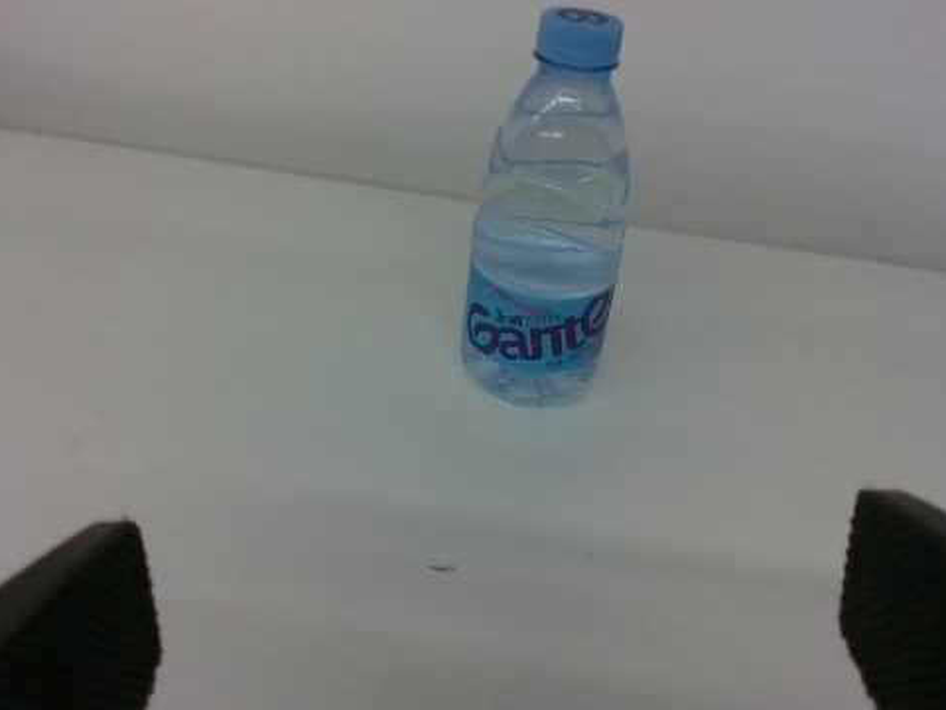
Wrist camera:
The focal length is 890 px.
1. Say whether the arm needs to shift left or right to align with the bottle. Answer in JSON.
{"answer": "right"}
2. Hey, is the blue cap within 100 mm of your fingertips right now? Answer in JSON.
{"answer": false}
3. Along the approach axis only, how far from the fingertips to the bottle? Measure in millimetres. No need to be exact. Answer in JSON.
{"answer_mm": 239}
